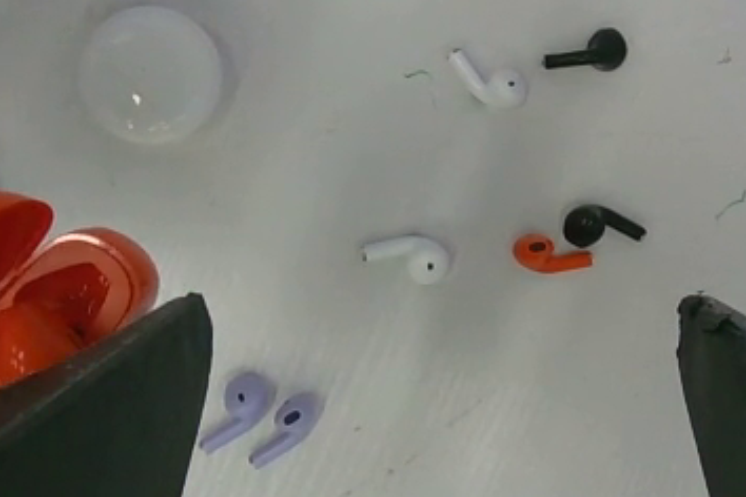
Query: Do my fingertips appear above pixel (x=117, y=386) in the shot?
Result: yes
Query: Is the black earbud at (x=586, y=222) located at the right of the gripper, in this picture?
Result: yes
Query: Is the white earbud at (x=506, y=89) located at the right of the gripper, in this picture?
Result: yes
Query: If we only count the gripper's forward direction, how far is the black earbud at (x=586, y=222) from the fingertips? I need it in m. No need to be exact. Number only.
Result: 0.12
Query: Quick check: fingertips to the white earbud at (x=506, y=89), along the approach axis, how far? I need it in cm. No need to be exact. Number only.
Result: 15
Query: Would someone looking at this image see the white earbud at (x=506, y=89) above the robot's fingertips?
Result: yes
